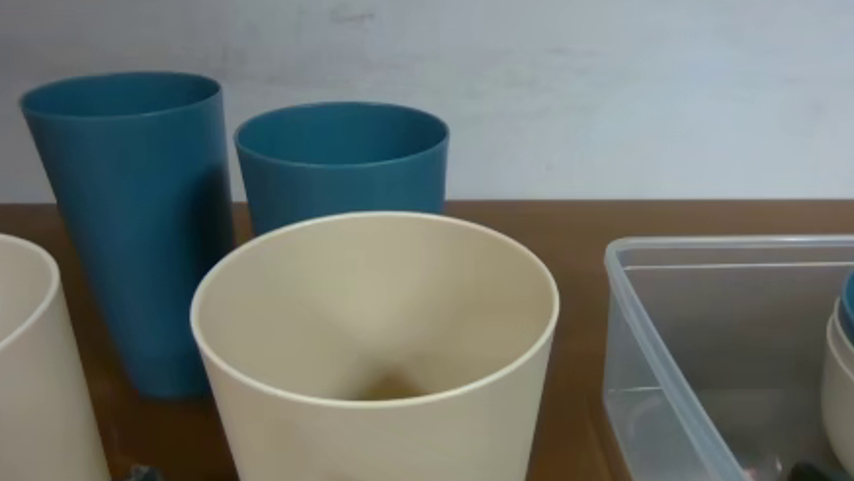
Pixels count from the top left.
Operator: left or right: which way does the blue cup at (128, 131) go to reach the container at (724, 300)?
Robot: right
Operator: Picture-wise, is the container at (724, 300) up or down from the blue cup?
Robot: down
